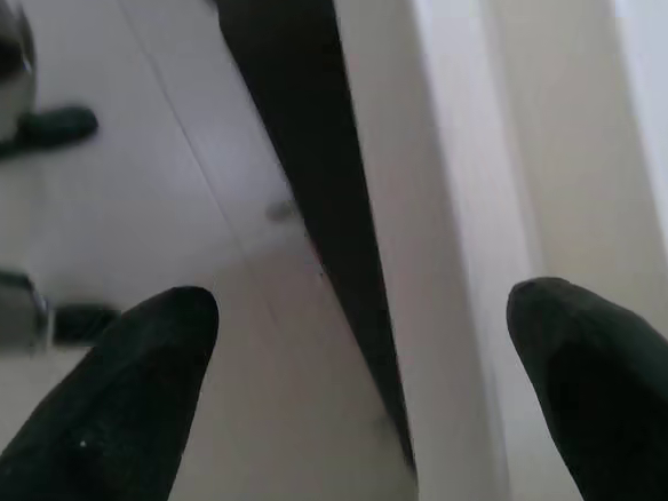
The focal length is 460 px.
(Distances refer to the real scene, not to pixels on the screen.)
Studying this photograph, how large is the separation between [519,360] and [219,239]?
0.657 m

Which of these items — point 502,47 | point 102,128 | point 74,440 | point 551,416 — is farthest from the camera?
point 102,128

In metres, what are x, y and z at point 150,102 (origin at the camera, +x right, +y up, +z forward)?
(-0.285, 0.230, 0.709)

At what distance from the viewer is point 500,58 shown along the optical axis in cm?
11.4

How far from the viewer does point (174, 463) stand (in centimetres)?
8.0

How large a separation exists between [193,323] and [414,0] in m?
0.092

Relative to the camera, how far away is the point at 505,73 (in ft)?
0.373

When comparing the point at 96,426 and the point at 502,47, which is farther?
the point at 502,47

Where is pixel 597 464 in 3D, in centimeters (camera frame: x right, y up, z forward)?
(4.0, -3.3, 7.2)

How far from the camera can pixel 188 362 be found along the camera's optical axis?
0.274ft

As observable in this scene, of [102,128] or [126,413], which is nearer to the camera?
[126,413]

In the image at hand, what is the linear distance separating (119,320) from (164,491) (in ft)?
0.096

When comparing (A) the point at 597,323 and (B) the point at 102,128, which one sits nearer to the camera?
(A) the point at 597,323

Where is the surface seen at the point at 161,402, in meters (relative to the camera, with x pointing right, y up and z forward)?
(-0.027, -0.024, 0.073)

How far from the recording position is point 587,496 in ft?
0.246

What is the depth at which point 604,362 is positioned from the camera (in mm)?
69

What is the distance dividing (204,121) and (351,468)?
642 millimetres

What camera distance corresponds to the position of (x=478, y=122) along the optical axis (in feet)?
0.372

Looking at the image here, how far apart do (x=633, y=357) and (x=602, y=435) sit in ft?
0.046

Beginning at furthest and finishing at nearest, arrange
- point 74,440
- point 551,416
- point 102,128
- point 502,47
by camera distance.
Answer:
point 102,128 > point 502,47 > point 551,416 > point 74,440

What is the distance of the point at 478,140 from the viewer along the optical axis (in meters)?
0.115

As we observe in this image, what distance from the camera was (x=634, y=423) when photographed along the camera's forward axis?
0.065 meters
